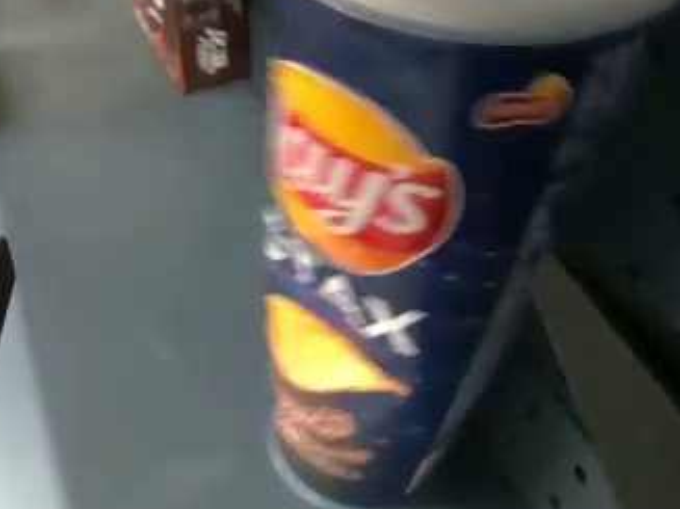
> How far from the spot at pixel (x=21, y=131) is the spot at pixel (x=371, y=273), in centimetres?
approximately 30.7 cm
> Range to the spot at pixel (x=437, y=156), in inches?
approximately 5.3 in
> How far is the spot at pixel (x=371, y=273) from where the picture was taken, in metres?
approximately 0.162 m
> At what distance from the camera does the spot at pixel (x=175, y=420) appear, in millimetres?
approximately 282 mm
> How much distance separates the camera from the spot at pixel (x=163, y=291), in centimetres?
approximately 32.6 cm
